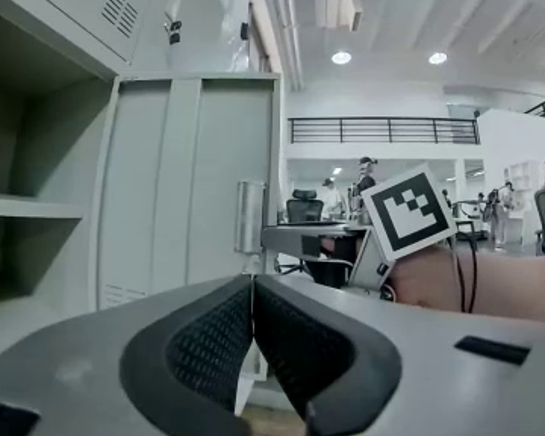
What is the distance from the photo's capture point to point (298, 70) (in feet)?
17.873

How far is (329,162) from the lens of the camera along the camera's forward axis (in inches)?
247.08

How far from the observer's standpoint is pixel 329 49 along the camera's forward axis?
15.672ft

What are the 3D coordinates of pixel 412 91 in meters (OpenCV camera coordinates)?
(4.196, -3.434, 5.521)

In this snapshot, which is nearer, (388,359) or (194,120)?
(388,359)

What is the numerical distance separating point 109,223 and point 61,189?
5.76 inches

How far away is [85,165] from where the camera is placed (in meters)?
0.293

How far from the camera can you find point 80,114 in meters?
0.292

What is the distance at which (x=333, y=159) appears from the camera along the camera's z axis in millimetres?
6225

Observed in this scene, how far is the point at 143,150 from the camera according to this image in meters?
0.278

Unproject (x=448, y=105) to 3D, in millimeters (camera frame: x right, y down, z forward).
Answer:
(5223, -2941, 5307)

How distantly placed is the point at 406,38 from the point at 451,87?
7.255 ft

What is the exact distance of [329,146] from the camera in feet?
20.381

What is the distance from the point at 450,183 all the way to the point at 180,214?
7327 millimetres

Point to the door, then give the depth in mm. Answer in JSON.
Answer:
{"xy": [196, 186], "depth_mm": 285}

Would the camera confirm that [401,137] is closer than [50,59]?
No

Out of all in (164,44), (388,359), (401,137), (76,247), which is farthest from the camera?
(401,137)

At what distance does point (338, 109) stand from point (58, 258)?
690.5 cm
